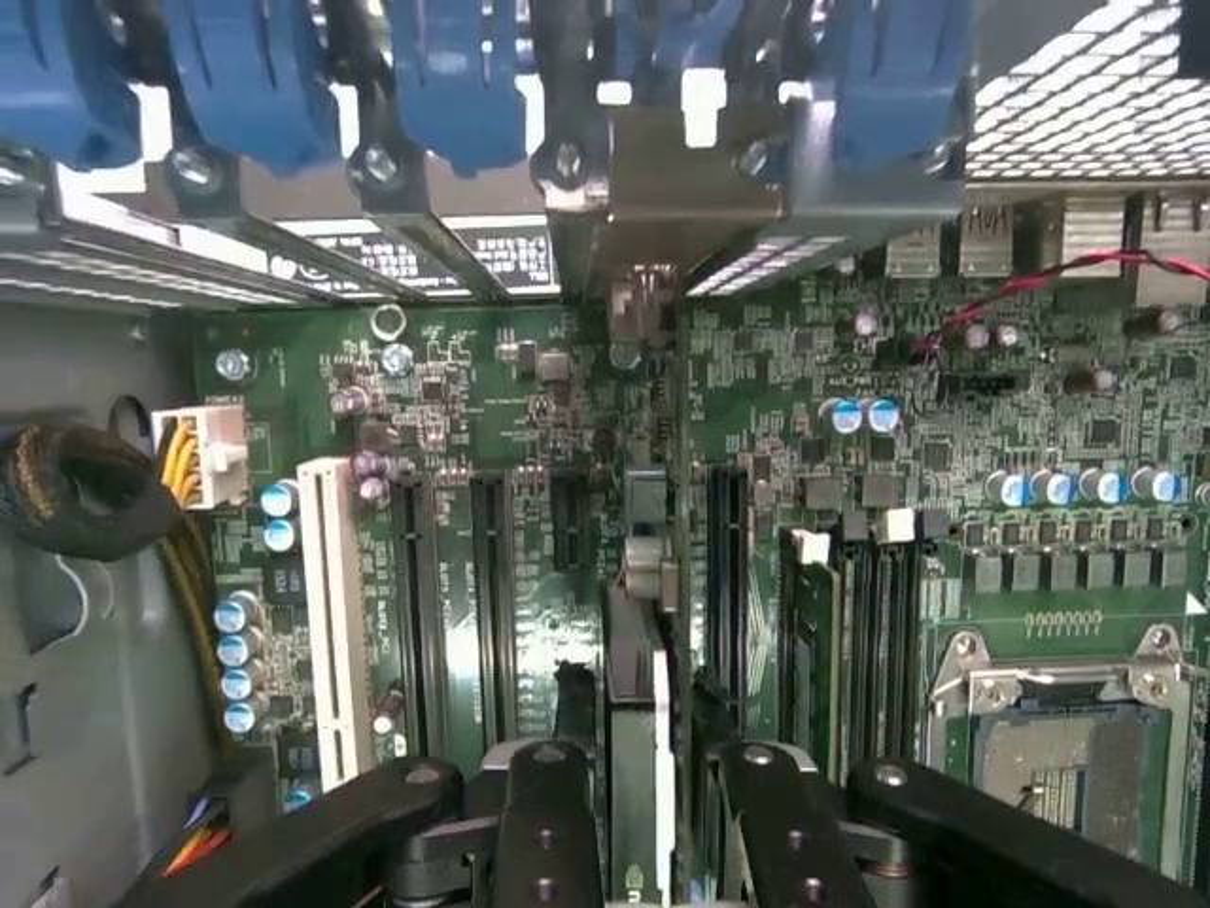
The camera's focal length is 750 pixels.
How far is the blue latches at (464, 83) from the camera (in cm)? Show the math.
Real span ≈ 1.1 cm
Edge pixels: (398, 91), (512, 79)
Span in the image = sqrt((512 - 398)^2 + (91 - 79)^2) = 115 px
Depth = focal length * real span / span in the image = 750 * 1.1 / 115 = 7.2 cm
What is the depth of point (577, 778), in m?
0.10
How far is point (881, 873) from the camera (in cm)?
9.1
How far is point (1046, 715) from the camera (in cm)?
20.6
